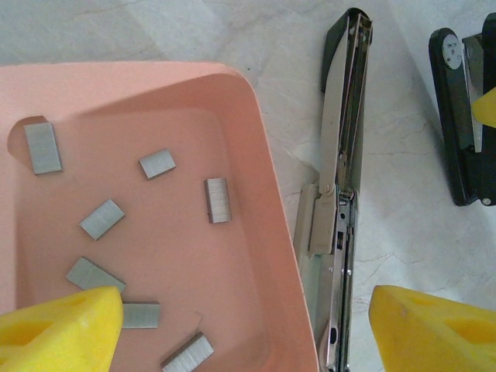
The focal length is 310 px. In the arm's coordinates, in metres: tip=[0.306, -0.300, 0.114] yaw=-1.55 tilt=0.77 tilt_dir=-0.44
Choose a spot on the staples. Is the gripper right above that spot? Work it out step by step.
Staples: pixel (218, 201)
Where the gripper would land: (182, 279)
Gap right in the picture ≈ 0.018 m
Gap up in the picture ≈ 0.046 m
Picture right, in the arm's axes = (cos(yaw), sin(yaw)) = (cos(-1.55), sin(-1.55)) = (0.021, -1.000)
Picture up, in the arm's axes = (-sin(yaw), cos(yaw)) = (1.000, 0.021)
Move = gap right × picture right + gap up × picture up = 0.018 × (0.021, -1.000) + 0.046 × (1.000, 0.021) = (0.046, -0.017) m
New position = tip + move = (0.306, -0.300) + (0.046, -0.017) = (0.352, -0.317) m
Length of the move = √(0.046² + (-0.017)²) = 0.049 m
Lined up (within 0.02 m)? 0.049 ≥ 0.02, so no
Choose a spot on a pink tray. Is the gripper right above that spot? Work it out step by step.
Pink tray: pixel (256, 116)
Where the gripper would land: (182, 279)
Gap right in the picture ≈ 0.027 m
Gap up in the picture ≈ 0.085 m
Picture right, in the arm's axes = (cos(yaw), sin(yaw)) = (cos(-1.55), sin(-1.55)) = (0.021, -1.000)
Picture up, in the arm's axes = (-sin(yaw), cos(yaw)) = (1.000, 0.021)
Move = gap right × picture right + gap up × picture up = 0.027 × (0.021, -1.000) + 0.085 × (1.000, 0.021) = (0.086, -0.025) m
New position = tip + move = (0.306, -0.300) + (0.086, -0.025) = (0.392, -0.325) m
Length of the move = √(0.086² + (-0.025)²) = 0.090 m
Lined up (within 0.02 m)? 0.090 ≥ 0.02, so no
